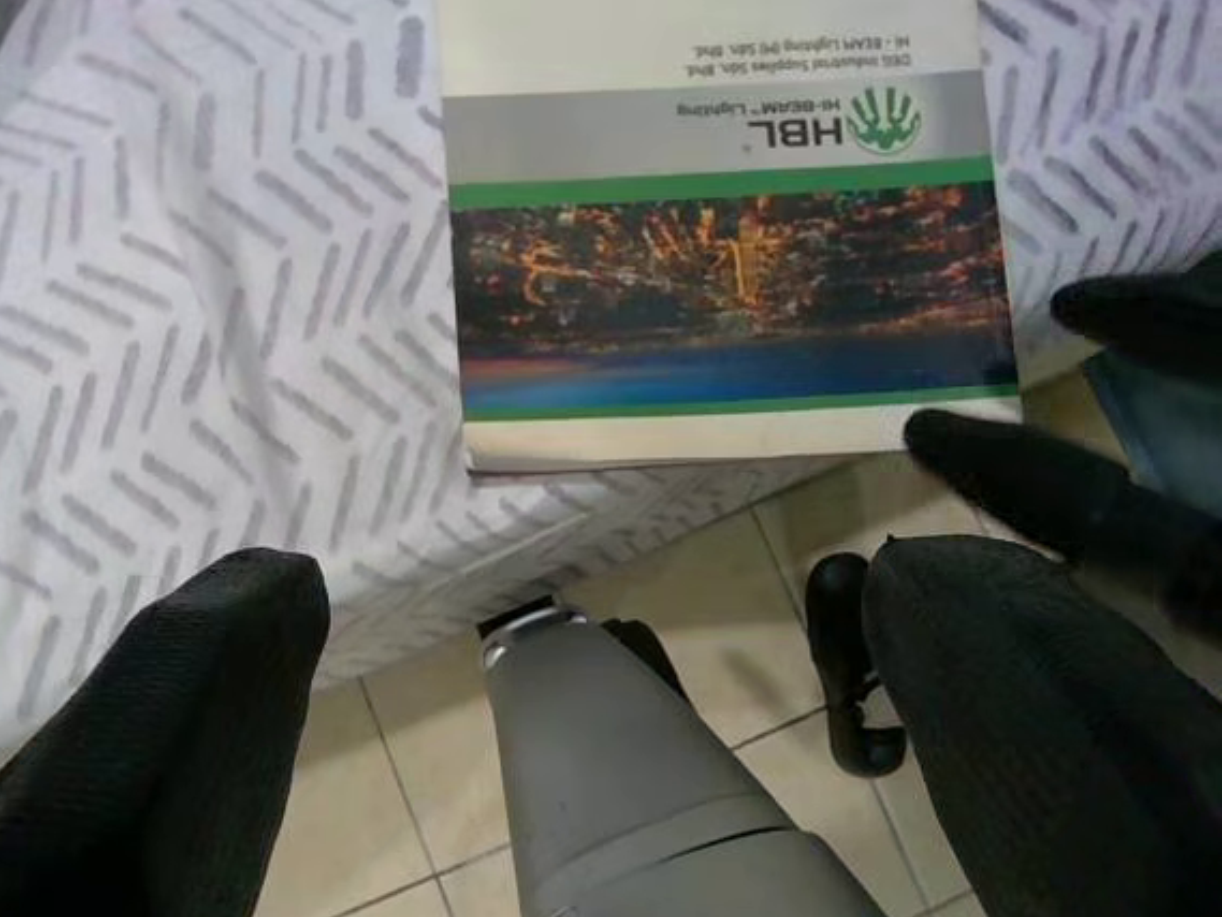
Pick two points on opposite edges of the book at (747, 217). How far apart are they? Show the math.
True size: about 19.2 cm
Opposite edges: (453, 234), (998, 203)
Size in pixels = sqrt((998 - 453)^2 + (234 - 203)^2) = 546 px
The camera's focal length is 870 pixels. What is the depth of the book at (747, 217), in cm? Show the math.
Distance from the camera = focal length * true size / size in pixels = 870 * 19.2 / 546 = 30.6 cm
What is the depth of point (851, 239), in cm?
30.1
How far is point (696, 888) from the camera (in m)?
0.191
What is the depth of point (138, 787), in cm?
5.9
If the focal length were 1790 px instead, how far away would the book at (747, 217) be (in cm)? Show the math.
Distance from the camera = focal length * true size / size in pixels = 1790 * 19.2 / 546 = 62.9 cm
